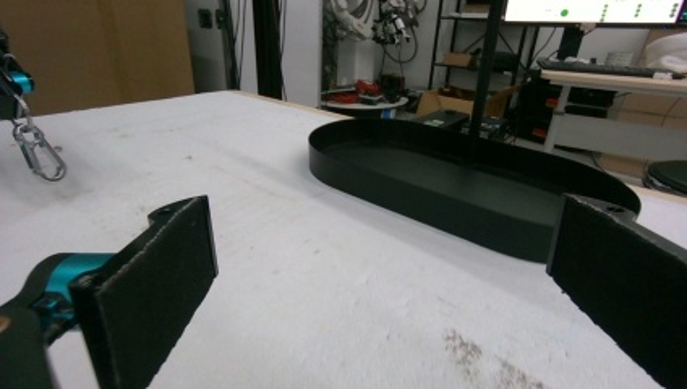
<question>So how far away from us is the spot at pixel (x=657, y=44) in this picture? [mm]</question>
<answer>around 1307 millimeters</answer>
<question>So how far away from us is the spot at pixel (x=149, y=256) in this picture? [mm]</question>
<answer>around 63 millimeters</answer>
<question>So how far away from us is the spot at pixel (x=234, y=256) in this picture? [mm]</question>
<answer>around 230 millimeters</answer>
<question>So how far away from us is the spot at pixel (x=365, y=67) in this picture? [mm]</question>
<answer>around 3327 millimeters</answer>
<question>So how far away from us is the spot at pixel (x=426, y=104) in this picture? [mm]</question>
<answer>around 2790 millimeters</answer>
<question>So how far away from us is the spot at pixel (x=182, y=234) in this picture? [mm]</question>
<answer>around 76 millimeters</answer>
